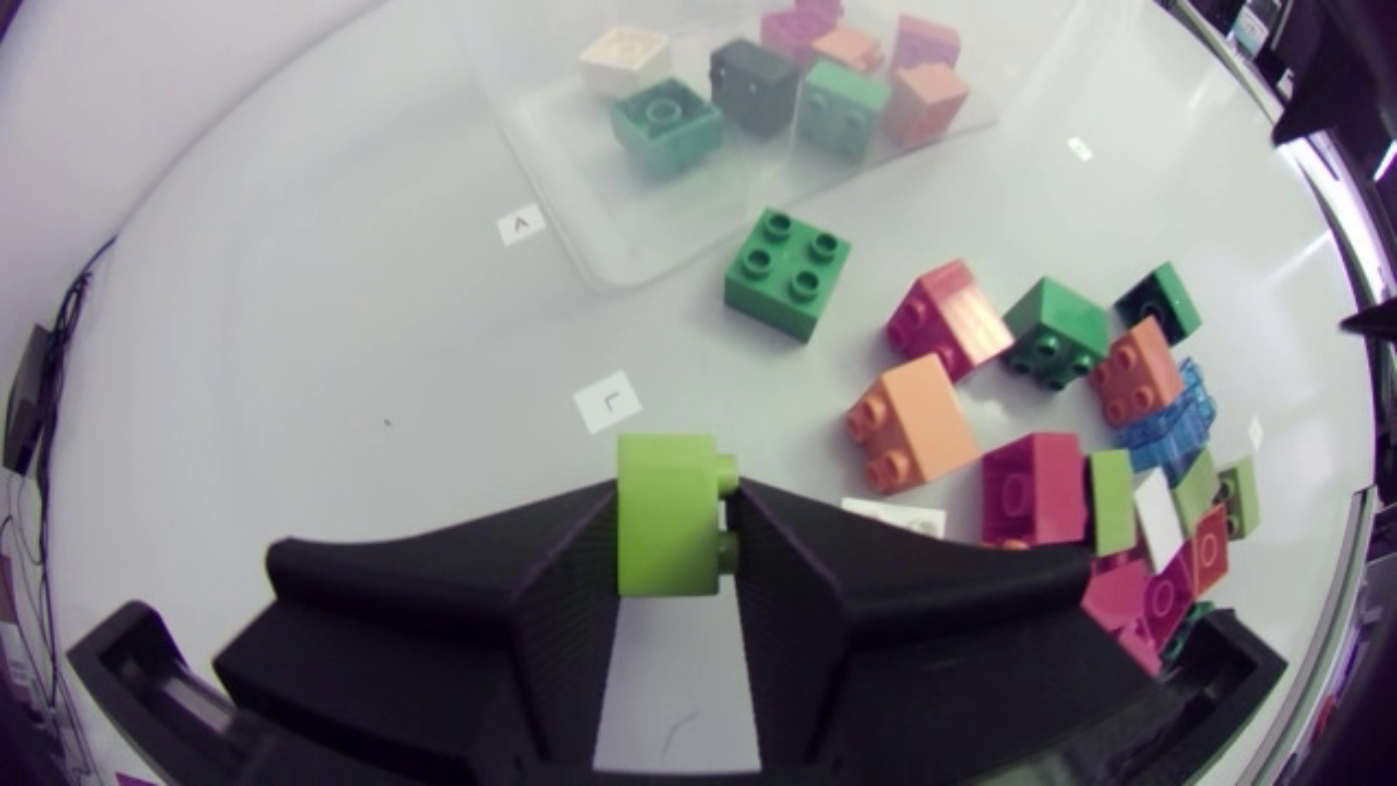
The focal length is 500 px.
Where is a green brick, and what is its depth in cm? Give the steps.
Pixel: (782, 271)
Endpoints: (740, 252), (829, 293)
Span in pixels = √((829 - 740)² + (293 - 252)²) = 98 px
True span ≈ 3.0 cm
Depth = focal length · true span / span in pixels = 500 · 3.0 / 98 = 15.3 cm
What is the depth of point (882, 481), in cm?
13.0
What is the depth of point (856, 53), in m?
0.113
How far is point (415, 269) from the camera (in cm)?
18.4
